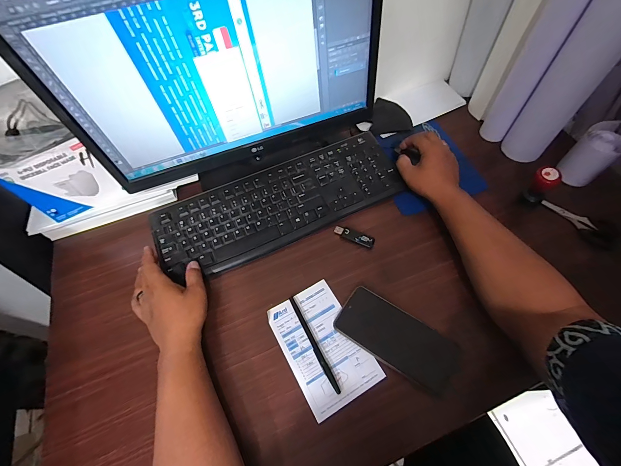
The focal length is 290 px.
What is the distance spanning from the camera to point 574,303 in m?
0.334

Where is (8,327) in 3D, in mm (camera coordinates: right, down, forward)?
(-733, 232, 730)

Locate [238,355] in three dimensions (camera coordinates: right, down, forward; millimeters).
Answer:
(-103, 177, 420)

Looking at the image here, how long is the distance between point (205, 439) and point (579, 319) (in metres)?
0.440

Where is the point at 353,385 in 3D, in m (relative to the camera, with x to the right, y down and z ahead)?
(0.058, 0.205, 0.385)

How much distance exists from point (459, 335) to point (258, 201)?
0.382 m

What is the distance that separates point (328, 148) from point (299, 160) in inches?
2.50

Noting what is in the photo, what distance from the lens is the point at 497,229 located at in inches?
16.29

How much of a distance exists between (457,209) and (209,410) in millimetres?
433

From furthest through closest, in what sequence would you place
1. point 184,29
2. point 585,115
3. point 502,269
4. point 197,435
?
point 585,115 → point 502,269 → point 184,29 → point 197,435

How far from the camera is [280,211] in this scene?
1.665 ft

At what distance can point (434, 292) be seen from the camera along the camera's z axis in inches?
17.14

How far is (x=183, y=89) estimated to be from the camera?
1.300 feet

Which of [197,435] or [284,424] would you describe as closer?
[197,435]

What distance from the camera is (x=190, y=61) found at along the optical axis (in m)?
0.374

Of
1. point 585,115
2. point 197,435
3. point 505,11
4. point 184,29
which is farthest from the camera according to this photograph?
point 585,115

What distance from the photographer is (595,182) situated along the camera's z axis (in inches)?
19.99

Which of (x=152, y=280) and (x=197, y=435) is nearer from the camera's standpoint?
(x=197, y=435)

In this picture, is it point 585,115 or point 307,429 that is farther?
point 585,115

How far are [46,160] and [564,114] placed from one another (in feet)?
2.608

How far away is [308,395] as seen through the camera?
1.252 ft

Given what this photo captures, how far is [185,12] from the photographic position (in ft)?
1.098

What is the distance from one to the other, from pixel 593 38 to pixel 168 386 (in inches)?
28.23
